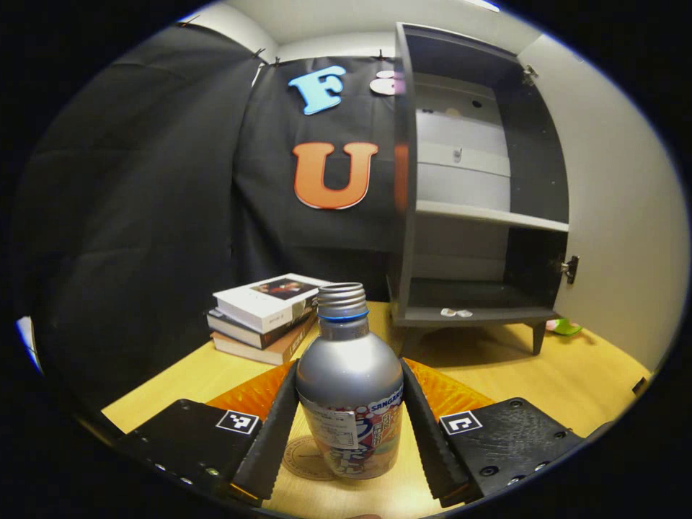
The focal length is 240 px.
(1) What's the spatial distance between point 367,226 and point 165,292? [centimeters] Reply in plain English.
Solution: Estimated: 73.1 centimetres.
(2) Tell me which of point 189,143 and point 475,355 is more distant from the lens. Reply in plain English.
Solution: Point 189,143 is deeper.
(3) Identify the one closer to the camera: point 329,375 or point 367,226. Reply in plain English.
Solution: That's point 329,375.
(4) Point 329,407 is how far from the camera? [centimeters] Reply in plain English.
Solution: Roughly 9.1 centimetres from the viewpoint.
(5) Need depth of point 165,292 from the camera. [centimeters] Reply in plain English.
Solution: The depth is 58.2 centimetres.
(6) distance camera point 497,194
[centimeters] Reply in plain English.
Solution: About 51.7 centimetres.
